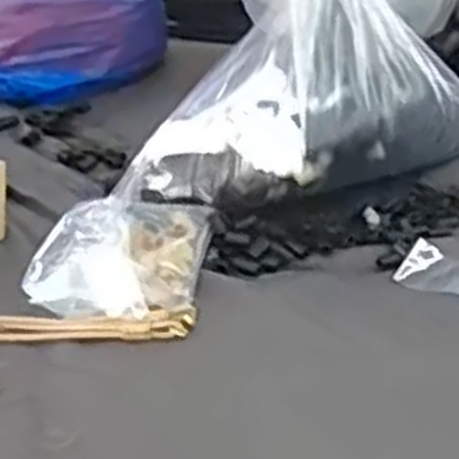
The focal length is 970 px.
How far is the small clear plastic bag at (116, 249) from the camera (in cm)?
75.3
